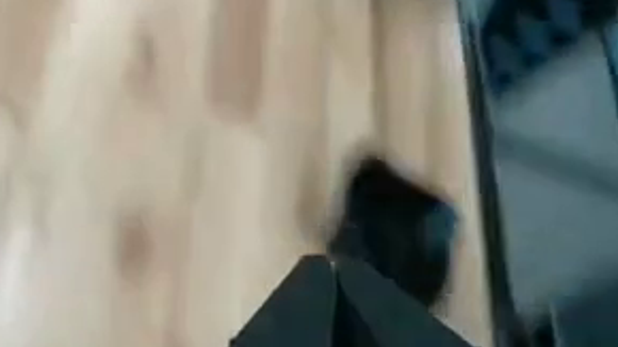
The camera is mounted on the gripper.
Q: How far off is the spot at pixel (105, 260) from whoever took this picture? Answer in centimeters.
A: 36 centimeters
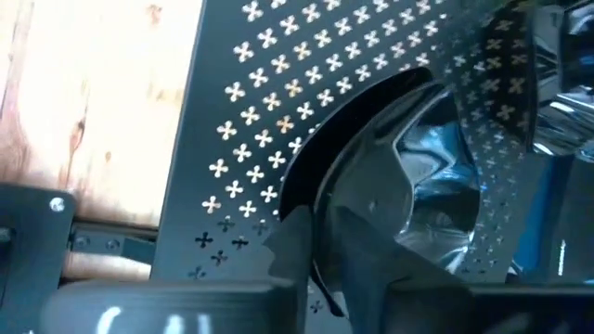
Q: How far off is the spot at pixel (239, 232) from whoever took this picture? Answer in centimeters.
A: 14 centimeters
